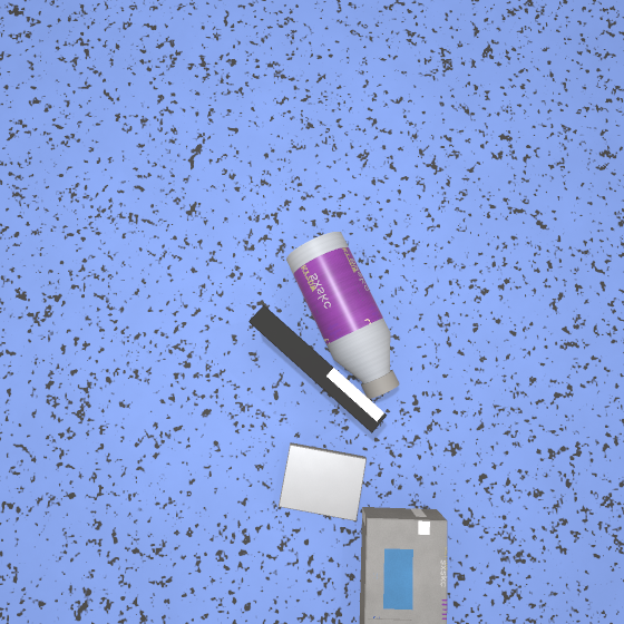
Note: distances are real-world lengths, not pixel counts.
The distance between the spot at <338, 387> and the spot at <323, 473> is 0.10 m.
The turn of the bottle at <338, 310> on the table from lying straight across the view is 65 degrees.
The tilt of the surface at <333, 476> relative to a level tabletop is 0 degrees.
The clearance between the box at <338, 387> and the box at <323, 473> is 0.03 m.
